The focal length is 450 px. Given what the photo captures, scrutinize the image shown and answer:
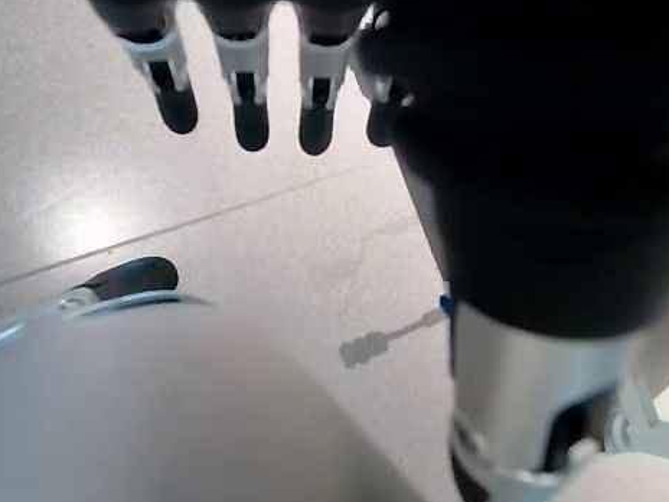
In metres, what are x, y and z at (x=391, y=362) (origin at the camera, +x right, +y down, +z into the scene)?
(0.088, 0.175, 0.708)

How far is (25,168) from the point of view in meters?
0.579

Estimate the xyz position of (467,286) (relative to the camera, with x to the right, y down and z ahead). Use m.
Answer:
(0.024, 0.006, 0.084)

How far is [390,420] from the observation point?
2.244 feet

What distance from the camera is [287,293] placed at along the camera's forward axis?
26.38 inches

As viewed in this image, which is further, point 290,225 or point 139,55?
point 290,225

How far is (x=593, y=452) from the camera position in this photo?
0.096 meters

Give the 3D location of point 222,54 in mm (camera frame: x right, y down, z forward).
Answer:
(-40, -68, 164)

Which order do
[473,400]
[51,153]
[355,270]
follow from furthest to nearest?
[355,270]
[51,153]
[473,400]

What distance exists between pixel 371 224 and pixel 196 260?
0.289 m

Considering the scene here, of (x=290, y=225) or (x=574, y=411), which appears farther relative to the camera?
(x=290, y=225)

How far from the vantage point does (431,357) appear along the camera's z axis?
0.739 meters

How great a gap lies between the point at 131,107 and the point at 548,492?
2.266 feet

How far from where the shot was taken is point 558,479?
0.099m

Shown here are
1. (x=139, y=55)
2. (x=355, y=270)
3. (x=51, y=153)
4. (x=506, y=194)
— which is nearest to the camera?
(x=506, y=194)

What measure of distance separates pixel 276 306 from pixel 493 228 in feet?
1.966

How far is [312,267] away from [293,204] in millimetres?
103

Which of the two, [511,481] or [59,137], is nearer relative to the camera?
[511,481]

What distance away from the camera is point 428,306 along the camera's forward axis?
2.489 ft

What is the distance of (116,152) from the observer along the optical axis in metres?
0.626

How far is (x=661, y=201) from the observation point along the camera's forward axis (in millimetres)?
63

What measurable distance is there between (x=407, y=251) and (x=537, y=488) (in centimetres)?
67.5
